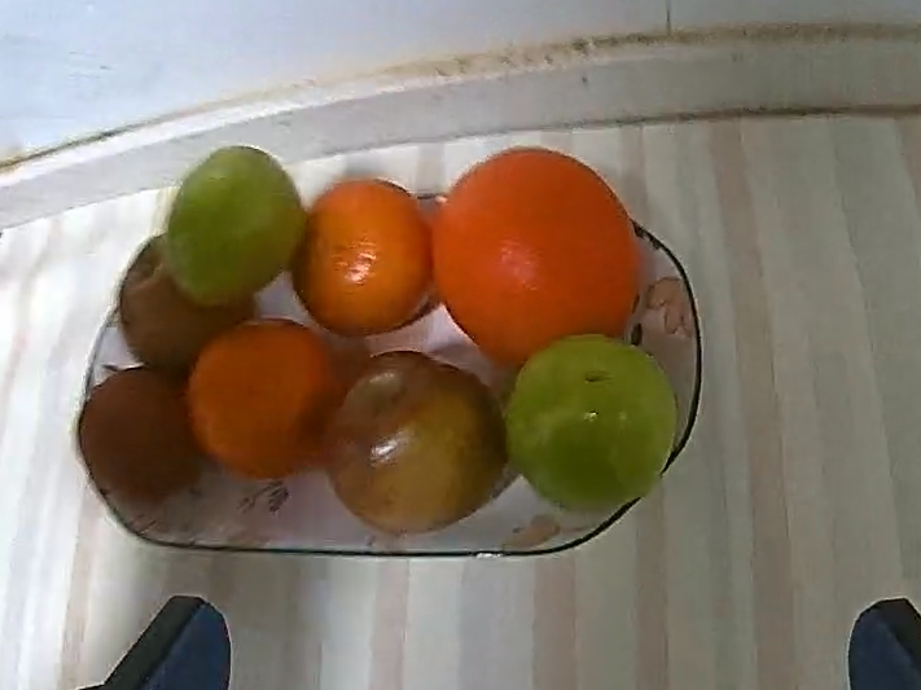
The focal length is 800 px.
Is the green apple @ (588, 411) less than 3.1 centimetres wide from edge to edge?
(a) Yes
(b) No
(b) No
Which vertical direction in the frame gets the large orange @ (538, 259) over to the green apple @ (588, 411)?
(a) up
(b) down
(b) down
